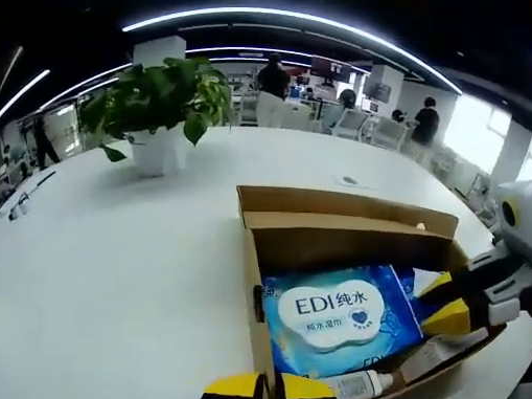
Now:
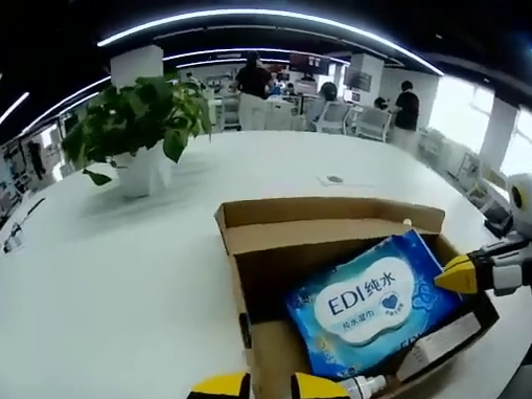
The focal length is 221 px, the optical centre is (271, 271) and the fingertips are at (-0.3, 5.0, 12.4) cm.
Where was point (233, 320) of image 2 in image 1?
[241, 301]
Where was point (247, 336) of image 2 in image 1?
[259, 310]
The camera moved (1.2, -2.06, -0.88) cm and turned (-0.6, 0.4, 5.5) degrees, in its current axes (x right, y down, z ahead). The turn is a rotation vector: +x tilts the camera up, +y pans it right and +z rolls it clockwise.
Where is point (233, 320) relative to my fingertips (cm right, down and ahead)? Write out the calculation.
In image 1: (241, 301)
Lens distortion: too large to triangulate
Estimated depth ≈ 25.3 cm
Right of the camera ≈ -4.5 cm
Down from the camera ≈ 5.8 cm
From the fingertips = (right, down, depth) - fingertips = (-4.5, 5.8, 25.3) - (-0.3, 5.0, 12.4) = (-4.2, 0.8, 12.9) cm
Between the fingers? no
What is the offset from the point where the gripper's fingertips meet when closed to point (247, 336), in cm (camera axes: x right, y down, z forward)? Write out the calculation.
In image 1: (259, 310)
Lens distortion: too large to triangulate
Estimated depth ≈ 15.6 cm
Right of the camera ≈ -1.8 cm
Down from the camera ≈ 4.7 cm
From the fingertips = (right, down, depth) - fingertips = (-1.8, 4.7, 15.6) - (-0.3, 5.0, 12.4) = (-1.5, -0.3, 3.2) cm
Between the fingers? no
